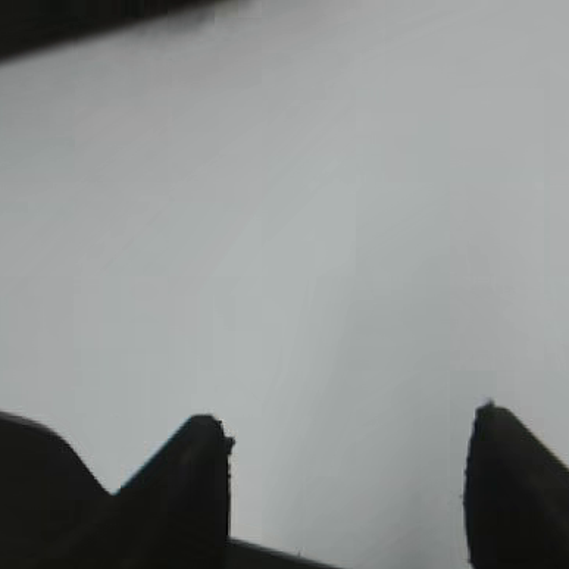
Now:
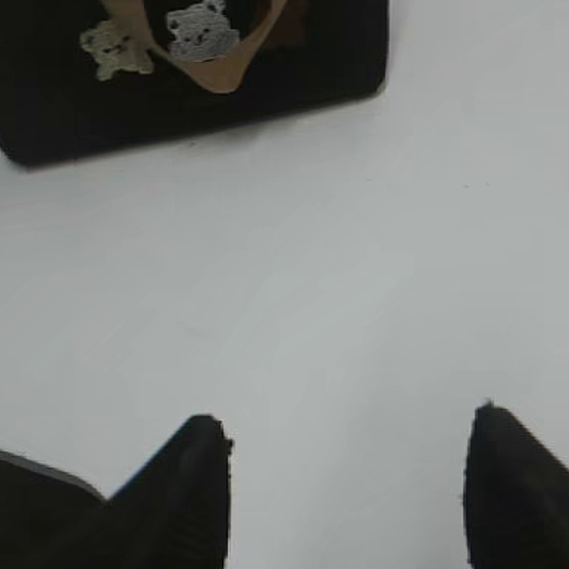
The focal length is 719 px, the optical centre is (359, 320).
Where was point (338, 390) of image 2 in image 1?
[314, 312]
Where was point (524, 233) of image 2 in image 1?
[515, 122]
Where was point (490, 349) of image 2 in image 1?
[476, 258]
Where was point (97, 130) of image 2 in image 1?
[27, 23]
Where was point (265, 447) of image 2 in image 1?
[238, 378]
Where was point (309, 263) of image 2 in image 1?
[278, 170]
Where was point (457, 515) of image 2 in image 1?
[442, 439]
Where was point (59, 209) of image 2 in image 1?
out of view
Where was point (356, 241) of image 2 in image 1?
[329, 142]
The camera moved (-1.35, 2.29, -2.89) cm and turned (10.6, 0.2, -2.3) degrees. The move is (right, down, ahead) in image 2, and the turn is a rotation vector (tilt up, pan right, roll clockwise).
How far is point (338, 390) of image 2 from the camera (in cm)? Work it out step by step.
Match in image 1: (314, 312)
Lens distortion: small
With the camera's turn undone = (314, 312) rotated by (-10.6, -0.2, 2.3) degrees = (308, 444)
Parallax in y = 444 - 390 = 54 px
Pixels from centre = 444 - 320 = 124 px
Depth = (focal length * move down - pixels from centre * move ahead) / parallax = (719 * 2.29 - 124 * (-2.89)) / 54 = (1646.51 - (-358.36)) / 54 = 2004.87 / 54 = 37.1 cm
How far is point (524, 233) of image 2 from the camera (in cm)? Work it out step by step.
Match in image 1: (515, 122)
Lens distortion: small
With the camera's turn undone = (515, 122) rotated by (-10.6, -0.2, 2.3) degrees = (512, 266)
Parallax in y = 266 - 233 = 33 px
Pixels from centre = 266 - 320 = -54 px
Depth = (focal length * move down - pixels from centre * move ahead) / parallax = (719 * 2.29 - (-54) * (-2.89)) / 33 = (1646.51 - 156.06) / 33 = 1490.45 / 33 = 45.2 cm
